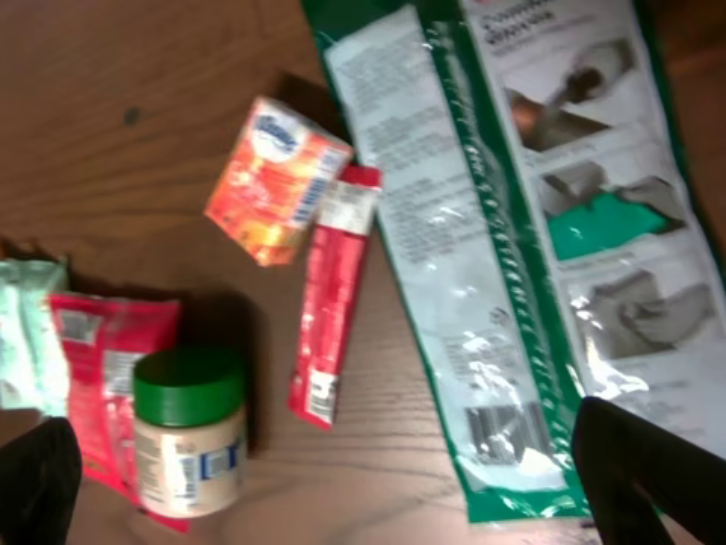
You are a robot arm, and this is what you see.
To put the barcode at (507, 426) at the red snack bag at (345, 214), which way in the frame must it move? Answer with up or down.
up

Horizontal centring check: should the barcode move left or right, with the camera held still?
left

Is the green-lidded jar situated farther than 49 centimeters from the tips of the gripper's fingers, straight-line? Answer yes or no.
no

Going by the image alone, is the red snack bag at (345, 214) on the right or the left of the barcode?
left

